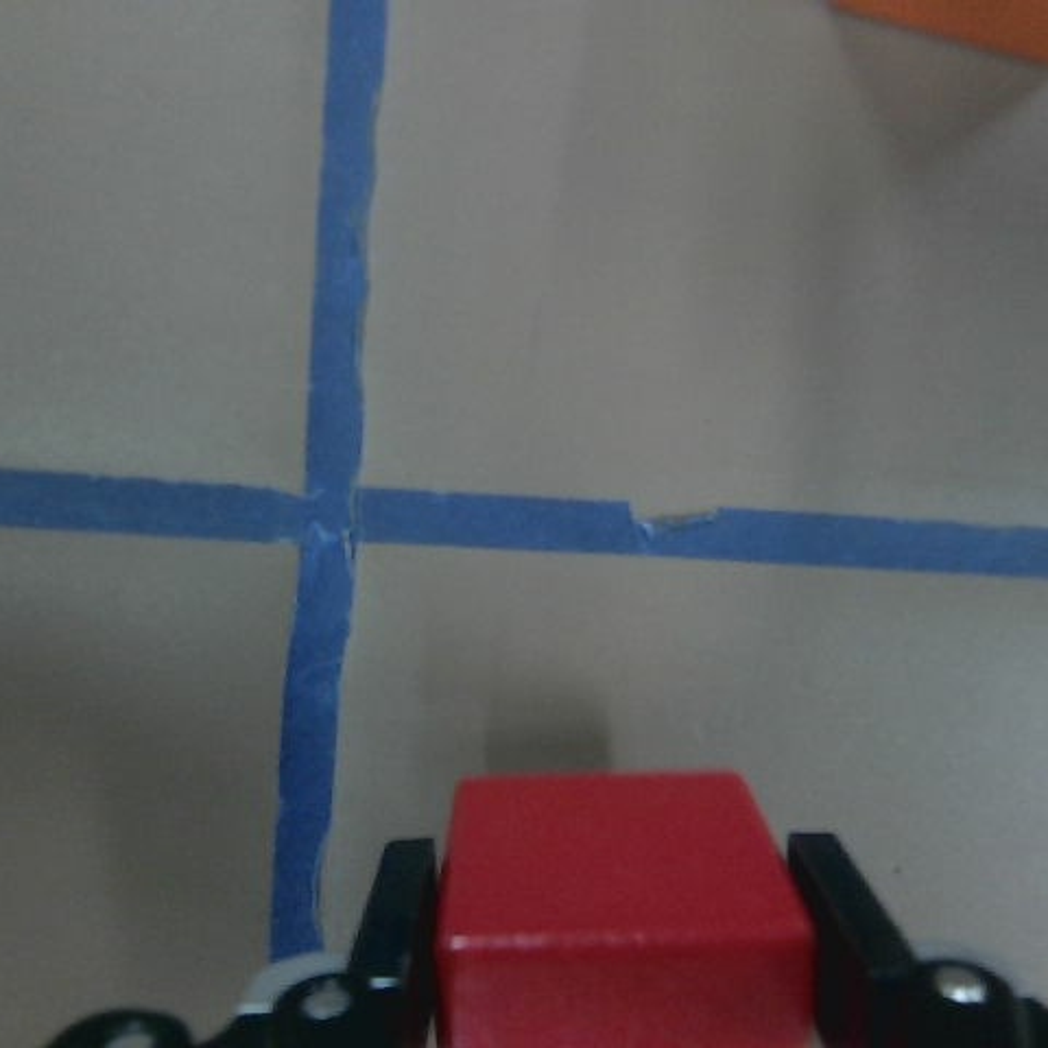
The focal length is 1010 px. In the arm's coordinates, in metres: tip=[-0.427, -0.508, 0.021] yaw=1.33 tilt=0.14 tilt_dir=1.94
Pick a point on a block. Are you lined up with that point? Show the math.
Block: pixel (623, 907)
Where the gripper would land: (608, 891)
Gap right in the image ~ -0.003 m
Gap up in the image ~ 0.009 m
Image right, in the arm's axes = (cos(yaw), sin(yaw)) = (cos(1.33), sin(1.33)) = (0.238, 0.971)
Image up, in the arm's axes = (-sin(yaw), cos(yaw)) = (-0.971, 0.238)
Move = gap right * image right + gap up * image up = -0.003 * (0.238, 0.971) + 0.009 * (-0.971, 0.238) = (-0.009, -0.001) m
New position = tip + move = (-0.427, -0.508) + (-0.009, -0.001) = (-0.436, -0.509) m
Length of the move = sqrt((-0.009)**2 + (-0.001)**2) = 0.009 m
Lined up (within 0.02 m)? 0.009 < 0.02, so yes
